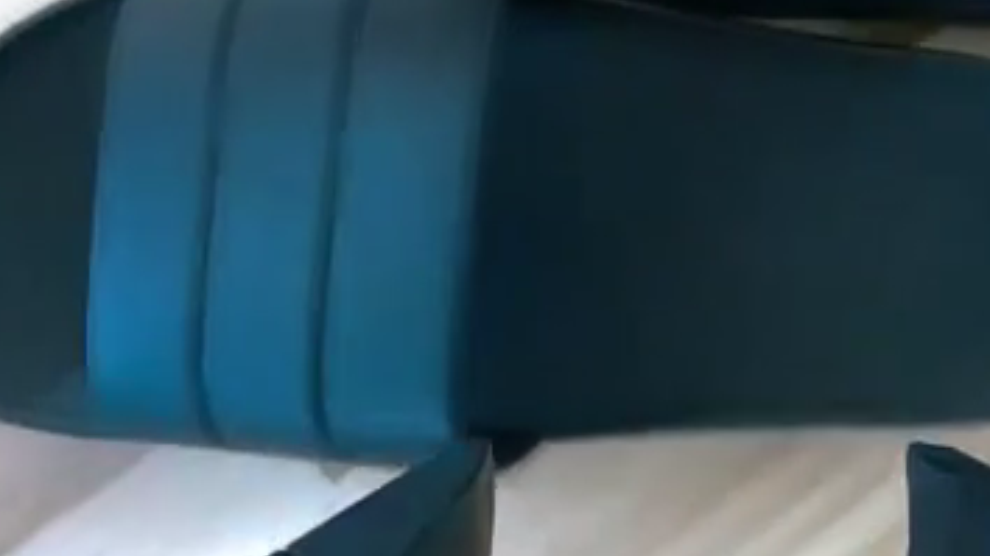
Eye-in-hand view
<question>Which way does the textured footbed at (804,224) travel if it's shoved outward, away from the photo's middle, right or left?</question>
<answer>right</answer>
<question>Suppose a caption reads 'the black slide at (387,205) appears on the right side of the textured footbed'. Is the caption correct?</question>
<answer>no</answer>
